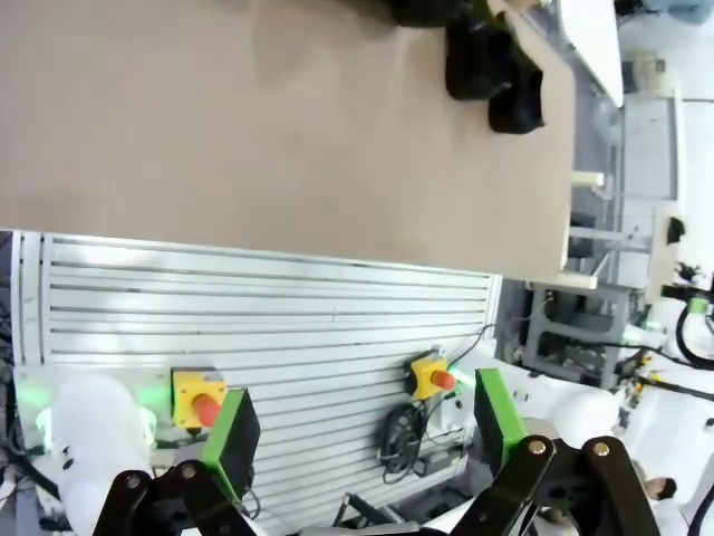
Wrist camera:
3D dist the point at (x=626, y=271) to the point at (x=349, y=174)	401.5 cm.
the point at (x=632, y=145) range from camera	366.4 cm.
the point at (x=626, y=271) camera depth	350.0 cm.
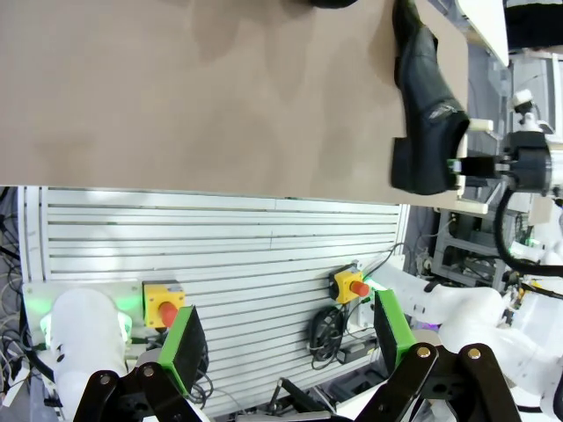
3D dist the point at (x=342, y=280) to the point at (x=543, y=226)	230.4 cm.
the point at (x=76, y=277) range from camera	49.3 cm.
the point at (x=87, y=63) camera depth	33.2 cm.
